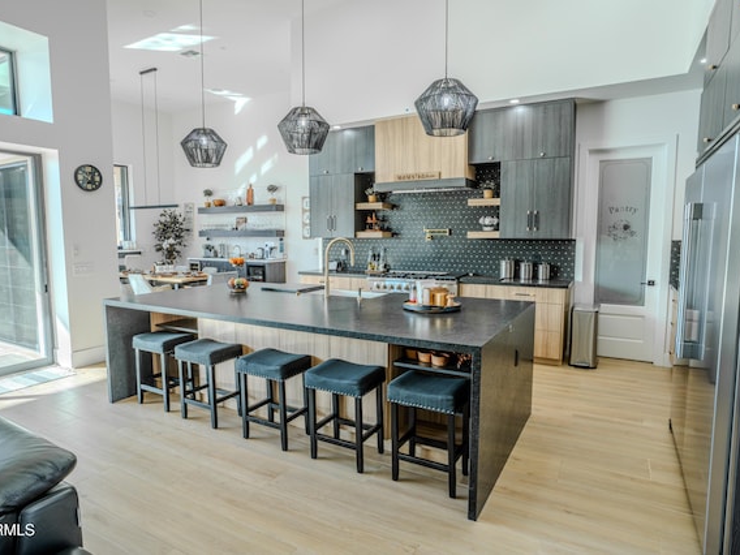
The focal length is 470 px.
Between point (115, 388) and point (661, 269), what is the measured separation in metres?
5.49

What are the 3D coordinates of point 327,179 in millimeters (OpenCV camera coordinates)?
(-581, -1343, 6360)

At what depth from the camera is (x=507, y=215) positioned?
5.31 metres

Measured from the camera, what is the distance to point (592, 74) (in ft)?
14.8

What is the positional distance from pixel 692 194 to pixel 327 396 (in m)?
2.61

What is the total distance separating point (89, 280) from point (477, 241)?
452 cm

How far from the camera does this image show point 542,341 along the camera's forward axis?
5.06 metres

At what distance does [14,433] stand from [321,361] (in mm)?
2020

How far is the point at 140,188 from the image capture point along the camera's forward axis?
28.9 ft

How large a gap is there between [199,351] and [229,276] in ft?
13.6

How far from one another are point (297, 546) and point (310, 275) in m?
4.48

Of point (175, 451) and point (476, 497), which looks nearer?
point (476, 497)

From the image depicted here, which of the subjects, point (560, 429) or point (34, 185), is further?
point (34, 185)

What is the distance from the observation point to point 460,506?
247 cm

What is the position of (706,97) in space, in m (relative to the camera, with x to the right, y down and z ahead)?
(2.09, -1.12, 2.94)

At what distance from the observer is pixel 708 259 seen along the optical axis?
2180 millimetres

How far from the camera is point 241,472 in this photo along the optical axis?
9.16 feet

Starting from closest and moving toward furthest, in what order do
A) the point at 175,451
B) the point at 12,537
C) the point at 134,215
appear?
the point at 12,537 < the point at 175,451 < the point at 134,215

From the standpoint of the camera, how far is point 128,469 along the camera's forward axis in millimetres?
2828

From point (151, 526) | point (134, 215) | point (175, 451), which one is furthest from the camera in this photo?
point (134, 215)

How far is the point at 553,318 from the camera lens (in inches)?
195

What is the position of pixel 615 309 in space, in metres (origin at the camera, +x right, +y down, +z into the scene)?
(2.73, 0.36, 5.25)

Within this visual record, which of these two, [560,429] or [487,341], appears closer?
[487,341]
